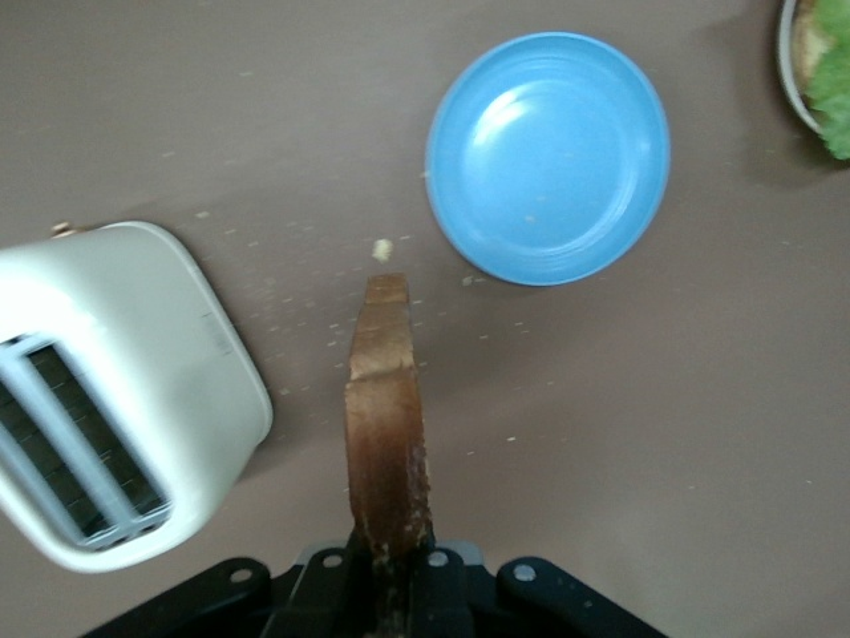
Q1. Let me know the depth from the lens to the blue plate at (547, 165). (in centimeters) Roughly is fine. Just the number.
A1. 44

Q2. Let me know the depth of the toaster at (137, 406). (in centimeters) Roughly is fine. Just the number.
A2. 32

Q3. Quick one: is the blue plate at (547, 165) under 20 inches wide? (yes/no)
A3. Yes.

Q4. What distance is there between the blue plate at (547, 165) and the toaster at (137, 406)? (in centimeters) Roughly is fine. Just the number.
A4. 36

